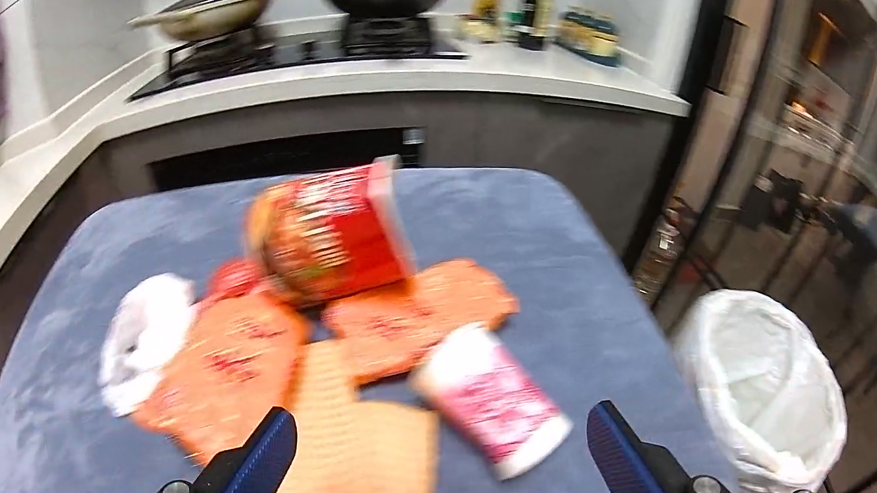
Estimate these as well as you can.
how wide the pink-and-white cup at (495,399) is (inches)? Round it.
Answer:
2 in
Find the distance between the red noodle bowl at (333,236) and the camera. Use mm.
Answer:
237 mm
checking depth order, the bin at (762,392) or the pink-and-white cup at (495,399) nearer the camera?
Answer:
The pink-and-white cup
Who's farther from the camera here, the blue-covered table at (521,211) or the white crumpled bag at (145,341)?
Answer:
The blue-covered table
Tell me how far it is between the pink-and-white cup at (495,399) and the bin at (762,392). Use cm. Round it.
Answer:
47 cm
